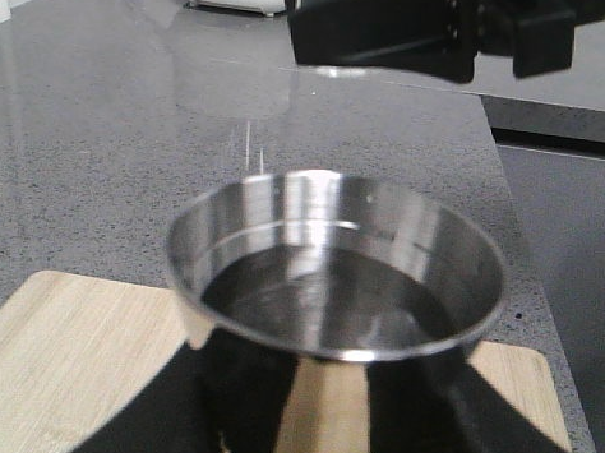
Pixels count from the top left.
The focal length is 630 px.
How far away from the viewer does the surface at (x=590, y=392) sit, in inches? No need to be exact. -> 38 inches
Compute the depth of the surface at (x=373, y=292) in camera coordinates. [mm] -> 105 millimeters
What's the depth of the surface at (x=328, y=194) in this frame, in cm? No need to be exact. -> 10 centimeters
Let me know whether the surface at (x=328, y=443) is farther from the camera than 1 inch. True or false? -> True
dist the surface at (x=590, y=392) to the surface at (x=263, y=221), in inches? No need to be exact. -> 39 inches
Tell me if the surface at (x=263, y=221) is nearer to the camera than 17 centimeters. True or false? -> True
